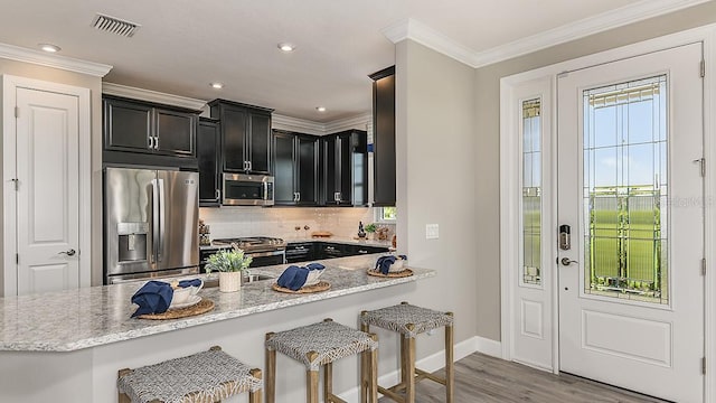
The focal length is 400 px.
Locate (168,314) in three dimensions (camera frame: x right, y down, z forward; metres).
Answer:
(-0.82, 0.49, 1.74)

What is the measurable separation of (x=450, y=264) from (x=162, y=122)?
10.9 ft

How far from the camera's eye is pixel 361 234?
5.99 m

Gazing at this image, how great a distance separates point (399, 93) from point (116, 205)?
9.26 ft

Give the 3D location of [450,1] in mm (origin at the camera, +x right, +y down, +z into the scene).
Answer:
(621, -1343, 2705)

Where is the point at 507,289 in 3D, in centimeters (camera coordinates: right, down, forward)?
(132, 78, 356)

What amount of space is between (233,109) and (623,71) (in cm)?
413

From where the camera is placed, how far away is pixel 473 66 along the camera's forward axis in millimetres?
3764

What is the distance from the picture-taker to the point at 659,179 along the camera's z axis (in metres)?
2.79

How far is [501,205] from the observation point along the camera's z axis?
360 cm

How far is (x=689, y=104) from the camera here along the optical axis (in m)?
2.67

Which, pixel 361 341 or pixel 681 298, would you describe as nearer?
pixel 361 341

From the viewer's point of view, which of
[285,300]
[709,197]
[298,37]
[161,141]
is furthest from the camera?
[161,141]

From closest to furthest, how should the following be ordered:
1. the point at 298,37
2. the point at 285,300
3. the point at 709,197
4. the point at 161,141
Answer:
the point at 285,300 < the point at 709,197 < the point at 298,37 < the point at 161,141

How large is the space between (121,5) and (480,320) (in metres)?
3.81

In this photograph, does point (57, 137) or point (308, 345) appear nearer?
point (308, 345)

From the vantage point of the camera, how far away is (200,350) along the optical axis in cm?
208

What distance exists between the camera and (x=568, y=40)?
10.5 ft

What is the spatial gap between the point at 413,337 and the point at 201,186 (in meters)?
3.43

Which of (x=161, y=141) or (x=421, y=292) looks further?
(x=161, y=141)

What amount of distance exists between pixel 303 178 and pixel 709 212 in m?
4.61

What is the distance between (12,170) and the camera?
133 inches

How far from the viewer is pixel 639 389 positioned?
2865 millimetres
